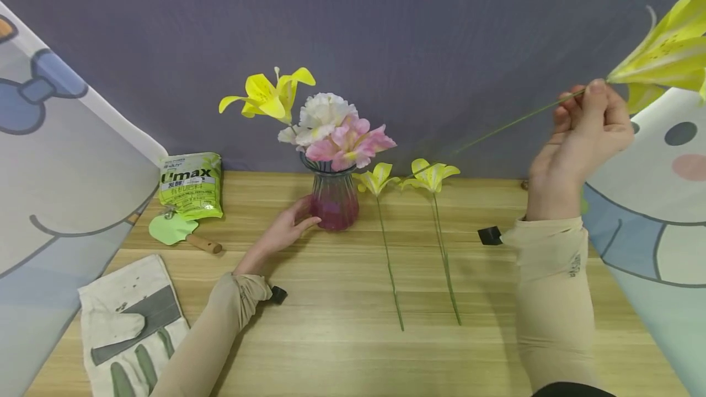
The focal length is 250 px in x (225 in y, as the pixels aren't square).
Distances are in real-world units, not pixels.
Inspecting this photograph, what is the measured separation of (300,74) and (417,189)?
0.423 m

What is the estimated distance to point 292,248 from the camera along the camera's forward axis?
0.520 metres

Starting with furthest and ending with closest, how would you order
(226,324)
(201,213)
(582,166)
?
(201,213) > (226,324) > (582,166)

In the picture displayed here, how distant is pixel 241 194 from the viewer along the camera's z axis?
0.592 m

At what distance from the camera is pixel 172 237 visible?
0.512 metres

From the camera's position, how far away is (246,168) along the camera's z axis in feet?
2.104

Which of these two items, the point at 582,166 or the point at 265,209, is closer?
the point at 582,166

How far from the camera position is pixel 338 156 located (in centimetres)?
34.2

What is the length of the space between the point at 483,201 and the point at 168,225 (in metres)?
0.705

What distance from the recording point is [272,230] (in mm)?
449

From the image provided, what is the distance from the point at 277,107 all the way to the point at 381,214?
0.364 metres

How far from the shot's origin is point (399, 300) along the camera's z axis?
46.2 centimetres

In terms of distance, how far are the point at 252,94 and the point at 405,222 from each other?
407mm

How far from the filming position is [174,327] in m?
0.413

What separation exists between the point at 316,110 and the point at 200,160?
1.283 feet

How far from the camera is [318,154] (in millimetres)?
347

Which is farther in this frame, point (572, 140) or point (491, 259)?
point (491, 259)

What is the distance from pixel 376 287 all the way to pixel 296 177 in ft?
1.176

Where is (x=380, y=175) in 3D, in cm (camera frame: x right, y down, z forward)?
(5.7, -5.6, 55.5)

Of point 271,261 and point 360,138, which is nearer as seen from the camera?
point 360,138

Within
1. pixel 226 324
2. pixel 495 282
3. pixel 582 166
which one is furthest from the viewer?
pixel 495 282

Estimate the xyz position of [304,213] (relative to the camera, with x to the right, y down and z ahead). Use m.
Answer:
(-0.110, 0.036, 0.542)

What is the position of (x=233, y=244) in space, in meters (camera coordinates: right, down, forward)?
(-0.254, 0.107, 0.520)
